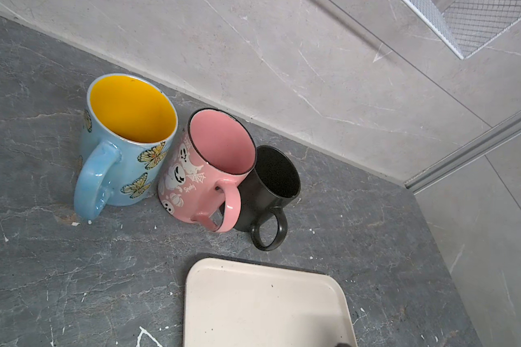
(1) Set the gripper width for the pink mug at (209, 189): how wide is it, in centimeters?
Solution: around 8.1 cm
(2) width of the blue mug at (113, 141), in centimeters?
Solution: around 8.3 cm
(3) I'd like the real length of the pink mug at (209, 189), please. Report lengths in centimeters.
Solution: around 13.5 cm
(4) Which is the closer of the two, the black mug at (277, 181) or the blue mug at (113, 141)?
Solution: the blue mug
(5) What's the range from the camera to the handle at (93, 193), in centimeters?
Solution: around 24.0 cm
